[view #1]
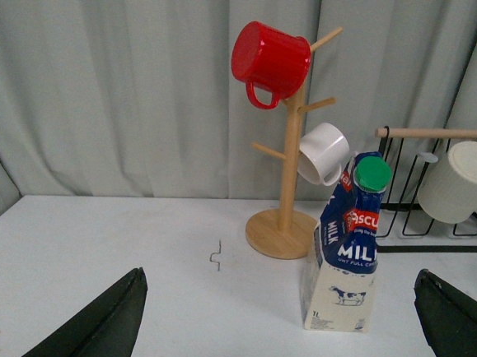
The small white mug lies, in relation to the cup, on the right side of it in the image.
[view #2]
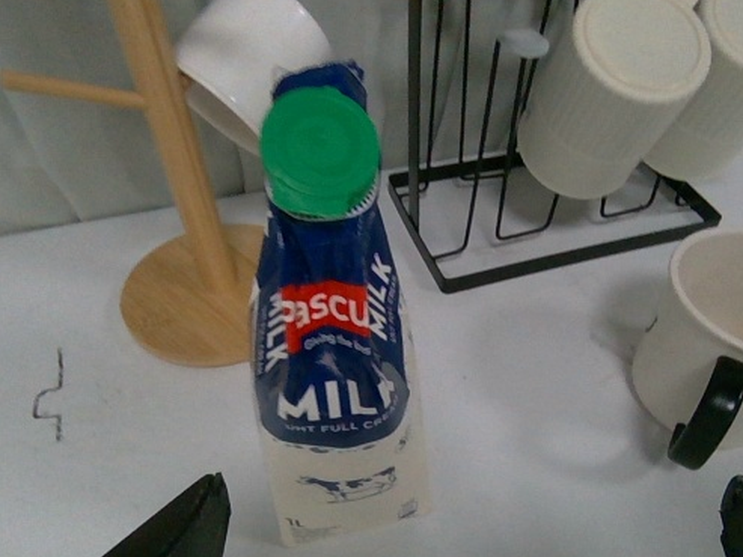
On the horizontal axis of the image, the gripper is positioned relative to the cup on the left.
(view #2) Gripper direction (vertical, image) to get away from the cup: down.
